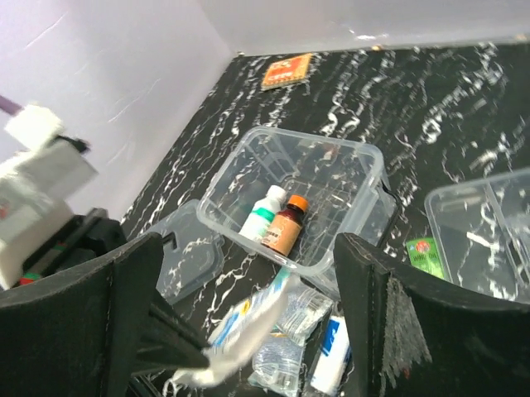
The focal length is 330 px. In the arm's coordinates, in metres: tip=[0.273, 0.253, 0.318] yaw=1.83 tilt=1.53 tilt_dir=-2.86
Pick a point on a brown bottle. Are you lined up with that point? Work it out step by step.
Brown bottle: at (284, 229)
Where the gripper would land if it went straight down: (386, 355)
Error right in the picture ~ -0.093 m
Error up in the picture ~ 0.168 m
Picture right, in the arm's axes = (cos(yaw), sin(yaw)) = (cos(1.83), sin(1.83)) = (-0.256, 0.967)
Picture up, in the arm's axes = (-sin(yaw), cos(yaw)) = (-0.967, -0.256)
Move = error right * picture right + error up * picture up = -0.093 * (-0.256, 0.967) + 0.168 * (-0.967, -0.256) = (-0.139, -0.133) m
Target = tip + move = (0.273, 0.253) + (-0.139, -0.133) = (0.134, 0.120) m
Length of the move = sqrt((-0.139)**2 + (-0.133)**2) = 0.192 m
Lined up (within 0.02 m)? 0.192 >= 0.02, so no
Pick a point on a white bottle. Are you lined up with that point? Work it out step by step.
White bottle: at (254, 227)
Where the gripper would land if it went straight down: (386, 355)
Error right in the picture ~ -0.140 m
Error up in the picture ~ 0.185 m
Picture right, in the arm's axes = (cos(yaw), sin(yaw)) = (cos(1.83), sin(1.83)) = (-0.256, 0.967)
Picture up, in the arm's axes = (-sin(yaw), cos(yaw)) = (-0.967, -0.256)
Move = error right * picture right + error up * picture up = -0.140 * (-0.256, 0.967) + 0.185 * (-0.967, -0.256) = (-0.143, -0.183) m
Target = tip + move = (0.273, 0.253) + (-0.143, -0.183) = (0.130, 0.070) m
Length of the move = sqrt((-0.143)**2 + (-0.183)**2) = 0.232 m
Lined up (within 0.02 m)? 0.232 >= 0.02, so no
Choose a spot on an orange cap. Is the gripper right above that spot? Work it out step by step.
Orange cap: at (296, 200)
Where the gripper would land if it went straight down: (386, 355)
Error right in the picture ~ -0.071 m
Error up in the picture ~ 0.215 m
Picture right, in the arm's axes = (cos(yaw), sin(yaw)) = (cos(1.83), sin(1.83)) = (-0.256, 0.967)
Picture up, in the arm's axes = (-sin(yaw), cos(yaw)) = (-0.967, -0.256)
Move = error right * picture right + error up * picture up = -0.071 * (-0.256, 0.967) + 0.215 * (-0.967, -0.256) = (-0.190, -0.124) m
Target = tip + move = (0.273, 0.253) + (-0.190, -0.124) = (0.083, 0.129) m
Length of the move = sqrt((-0.190)**2 + (-0.124)**2) = 0.227 m
Lined up (within 0.02 m)? 0.227 >= 0.02, so no
